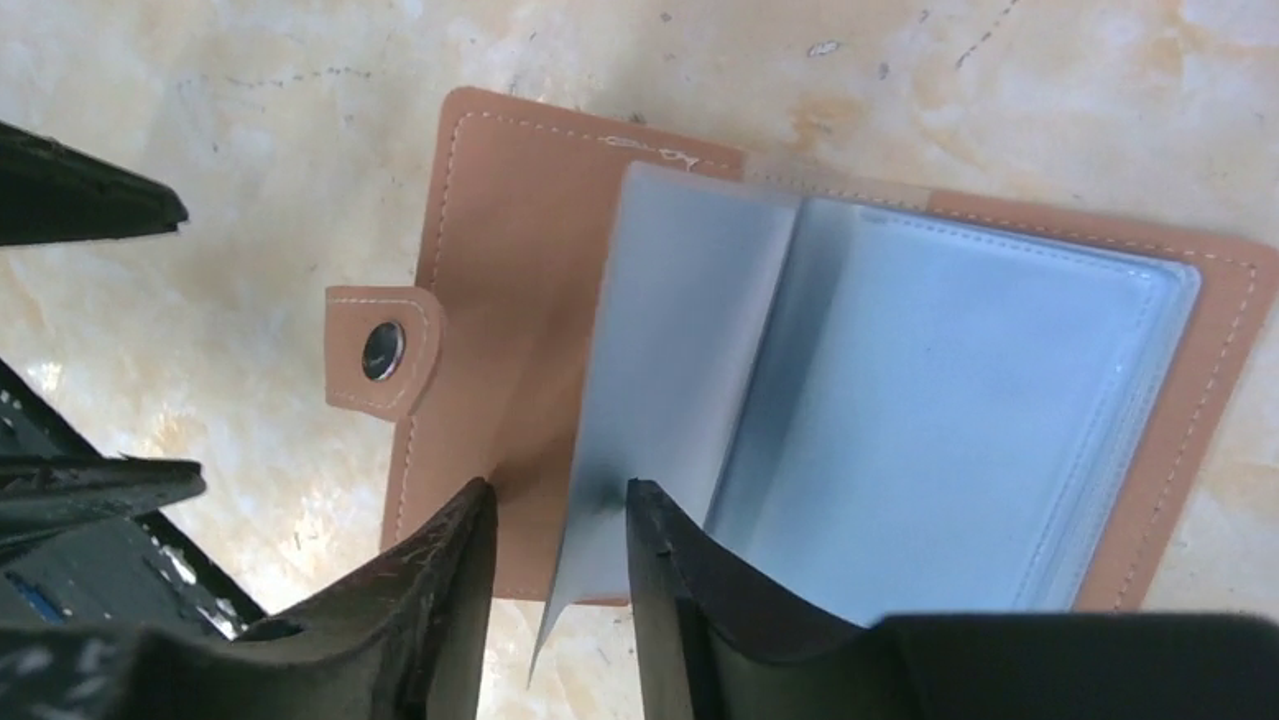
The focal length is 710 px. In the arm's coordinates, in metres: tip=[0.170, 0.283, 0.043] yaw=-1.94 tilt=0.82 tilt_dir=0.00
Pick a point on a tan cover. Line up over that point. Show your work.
Tan cover: pixel (536, 158)
Spot straight below the gripper: (563, 492)
Offset right in the image ~ -0.004 m
Offset up in the image ~ 0.067 m
Image right, in the arm's axes = (cos(yaw), sin(yaw)) = (cos(-1.94), sin(-1.94)) = (-0.361, -0.933)
Image up, in the arm's axes = (-sin(yaw), cos(yaw)) = (0.933, -0.361)
Move = offset right * image right + offset up * image up = -0.004 * (-0.361, -0.933) + 0.067 * (0.933, -0.361) = (0.064, -0.020) m
Goal = tip + move = (0.170, 0.283) + (0.064, -0.020) = (0.234, 0.263) m
Distance to move = sqrt(0.064**2 + (-0.020)**2) = 0.067 m
Lined up before the move (within 0.02 m)? 0.067 >= 0.02, so no
